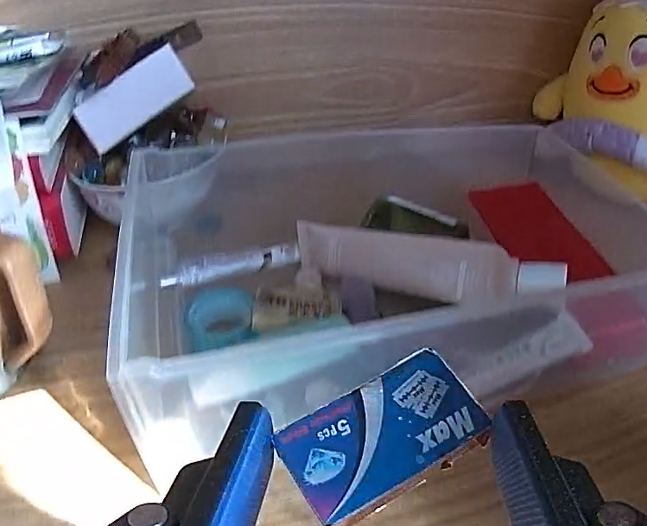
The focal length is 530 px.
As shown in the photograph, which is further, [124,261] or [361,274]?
[361,274]

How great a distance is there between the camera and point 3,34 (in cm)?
29.1

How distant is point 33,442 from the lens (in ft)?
0.696

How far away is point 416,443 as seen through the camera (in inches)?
4.56

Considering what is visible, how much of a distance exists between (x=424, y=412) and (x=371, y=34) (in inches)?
13.36

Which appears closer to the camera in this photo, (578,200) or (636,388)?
(636,388)

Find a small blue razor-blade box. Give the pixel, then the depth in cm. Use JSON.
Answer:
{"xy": [381, 453], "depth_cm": 11.5}

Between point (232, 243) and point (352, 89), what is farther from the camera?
point (352, 89)

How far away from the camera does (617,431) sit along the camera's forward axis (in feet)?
0.709

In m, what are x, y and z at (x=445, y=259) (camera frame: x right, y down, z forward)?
(0.061, -0.002, 0.262)

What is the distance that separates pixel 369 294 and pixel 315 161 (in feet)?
0.279

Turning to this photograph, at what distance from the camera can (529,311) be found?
0.183 m

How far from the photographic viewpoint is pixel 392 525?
7.34 inches

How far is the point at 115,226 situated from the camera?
1.152 ft

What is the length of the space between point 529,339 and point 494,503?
0.069m

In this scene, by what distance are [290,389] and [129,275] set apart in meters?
0.073

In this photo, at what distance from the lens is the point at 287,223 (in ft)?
1.041

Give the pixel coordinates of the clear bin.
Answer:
(178, 363)

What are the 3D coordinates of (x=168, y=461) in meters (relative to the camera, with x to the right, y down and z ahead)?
(-0.058, 0.071, 0.179)
